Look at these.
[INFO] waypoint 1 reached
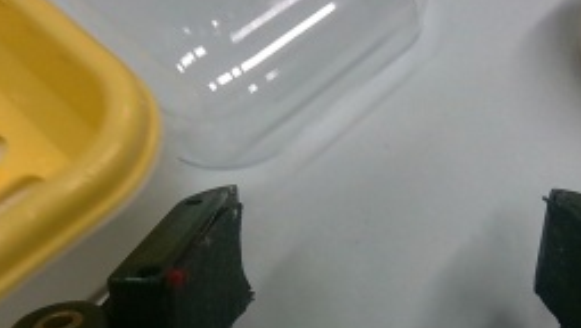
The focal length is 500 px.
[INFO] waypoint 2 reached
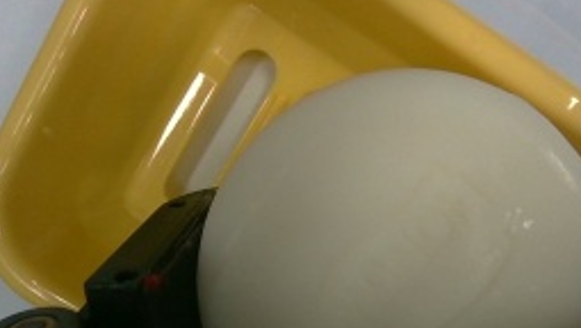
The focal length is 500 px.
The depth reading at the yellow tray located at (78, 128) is 11.3 cm.
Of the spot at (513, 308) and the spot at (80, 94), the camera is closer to the spot at (513, 308).
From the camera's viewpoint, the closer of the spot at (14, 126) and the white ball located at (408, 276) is the white ball located at (408, 276).
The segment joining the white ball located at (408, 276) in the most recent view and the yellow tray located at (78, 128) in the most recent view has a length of 8.1 cm.
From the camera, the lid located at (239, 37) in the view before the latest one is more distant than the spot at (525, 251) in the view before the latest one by 4.6 cm.
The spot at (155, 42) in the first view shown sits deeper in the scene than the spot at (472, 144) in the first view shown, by 2.8 cm.
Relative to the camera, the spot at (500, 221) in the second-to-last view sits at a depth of 12.0 cm.
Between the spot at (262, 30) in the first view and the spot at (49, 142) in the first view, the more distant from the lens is the spot at (262, 30) in the first view.
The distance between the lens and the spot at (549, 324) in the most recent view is 6.4 cm.
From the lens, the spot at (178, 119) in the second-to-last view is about 14.4 cm away.
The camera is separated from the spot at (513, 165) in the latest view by 6.5 cm.
